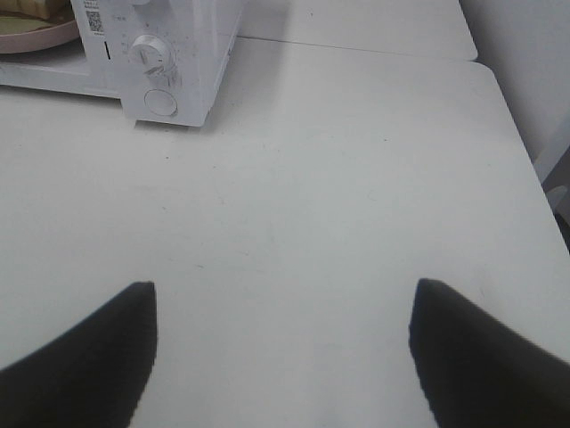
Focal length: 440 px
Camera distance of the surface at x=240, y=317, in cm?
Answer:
38.1 cm from the camera.
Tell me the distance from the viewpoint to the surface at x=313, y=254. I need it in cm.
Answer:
42.9 cm or so.
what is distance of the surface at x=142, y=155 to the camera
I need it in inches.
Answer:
Around 20.0 in.
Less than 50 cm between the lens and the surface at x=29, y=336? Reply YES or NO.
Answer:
YES
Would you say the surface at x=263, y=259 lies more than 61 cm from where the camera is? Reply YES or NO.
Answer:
NO
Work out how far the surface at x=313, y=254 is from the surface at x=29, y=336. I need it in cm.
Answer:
Straight line: 24.9 cm.
